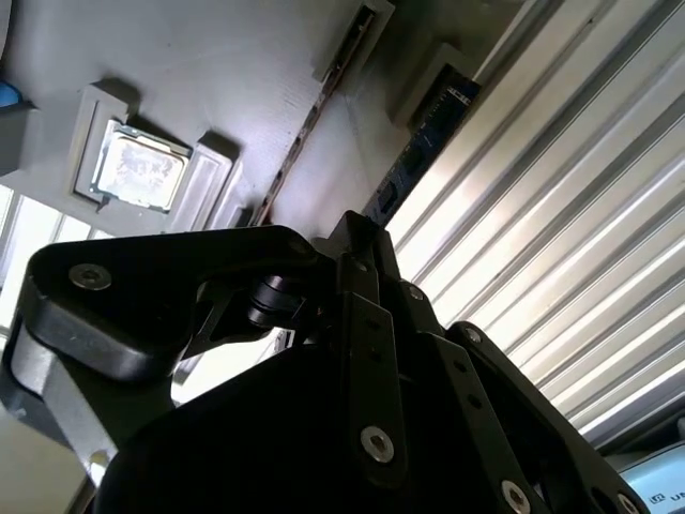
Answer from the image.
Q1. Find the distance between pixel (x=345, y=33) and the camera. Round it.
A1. 7 inches

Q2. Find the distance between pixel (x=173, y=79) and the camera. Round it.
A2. 7 inches

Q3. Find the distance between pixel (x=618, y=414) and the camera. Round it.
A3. 11 inches

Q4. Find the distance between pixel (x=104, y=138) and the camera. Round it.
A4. 7 inches

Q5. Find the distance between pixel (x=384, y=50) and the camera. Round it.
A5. 7 inches

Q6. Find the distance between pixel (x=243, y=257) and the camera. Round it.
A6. 4 inches

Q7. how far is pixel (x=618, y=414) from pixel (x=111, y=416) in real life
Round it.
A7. 13 inches

